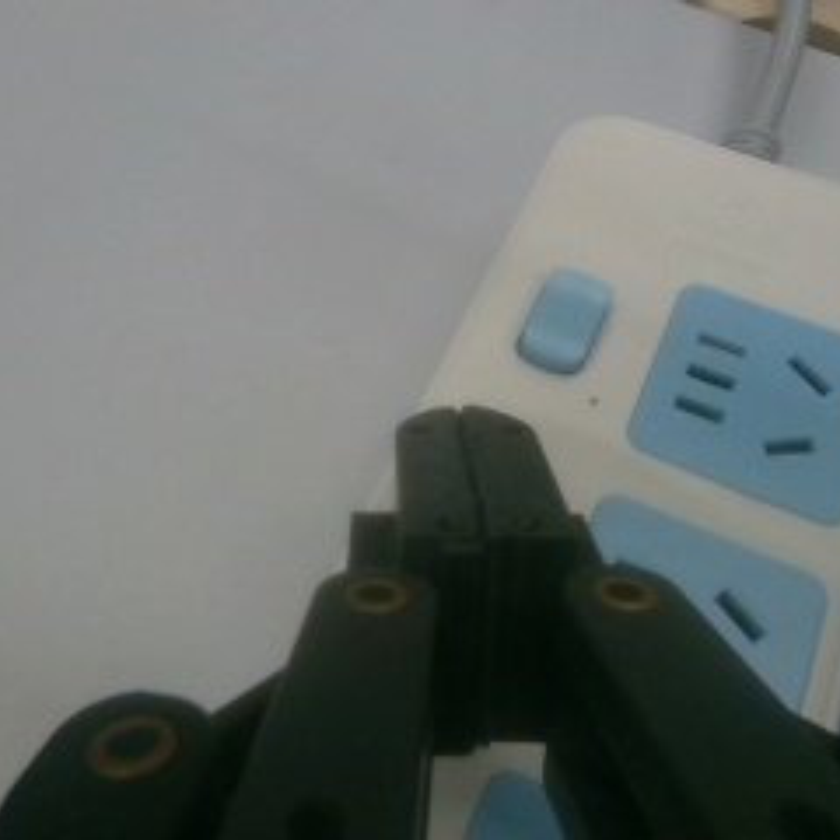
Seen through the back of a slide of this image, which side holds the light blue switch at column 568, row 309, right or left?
Left
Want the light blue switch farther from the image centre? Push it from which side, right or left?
Left
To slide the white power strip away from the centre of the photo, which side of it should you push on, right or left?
Left
